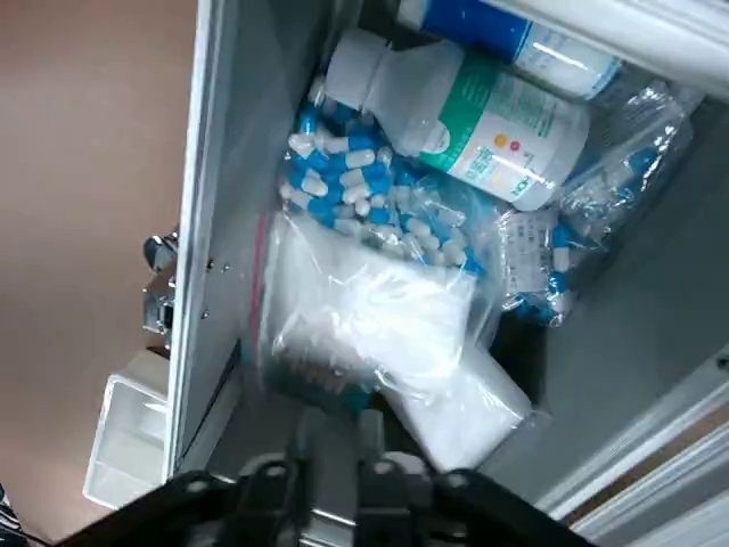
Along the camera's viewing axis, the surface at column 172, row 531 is 9.3 cm out.
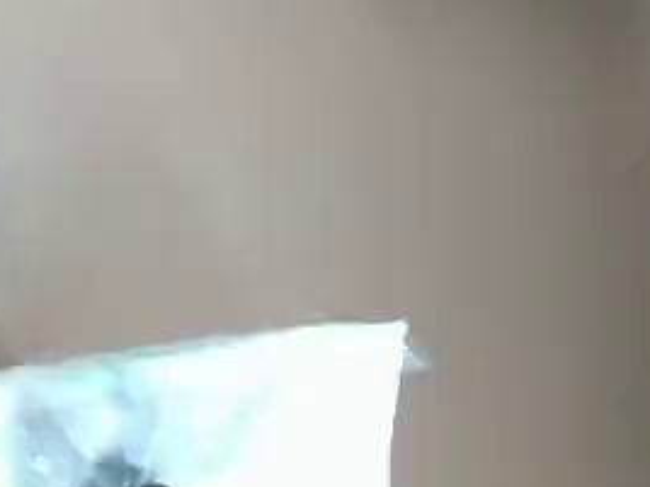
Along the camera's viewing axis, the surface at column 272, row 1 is 28.4 cm out.
